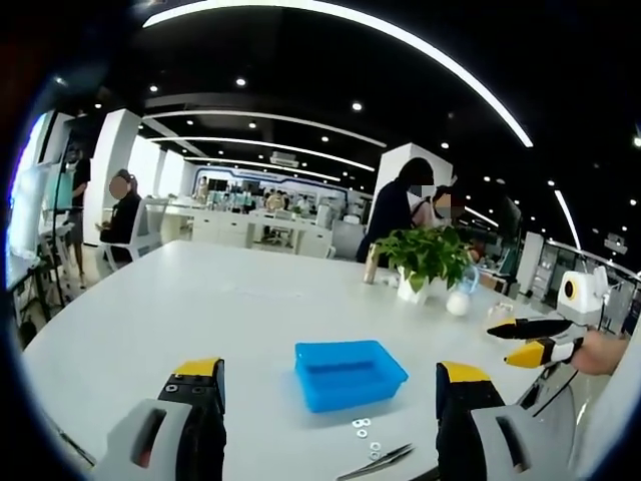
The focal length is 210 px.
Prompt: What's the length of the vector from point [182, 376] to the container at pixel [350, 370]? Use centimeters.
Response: My estimate is 35.5 cm.

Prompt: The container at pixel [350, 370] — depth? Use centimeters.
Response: That's 37.1 cm.

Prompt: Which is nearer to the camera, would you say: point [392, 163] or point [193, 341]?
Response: That's point [193, 341].

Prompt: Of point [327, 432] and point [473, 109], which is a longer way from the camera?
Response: point [473, 109]

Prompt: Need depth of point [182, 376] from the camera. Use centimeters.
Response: Approximately 7.1 cm.

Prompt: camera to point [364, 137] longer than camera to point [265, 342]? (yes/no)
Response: Yes.

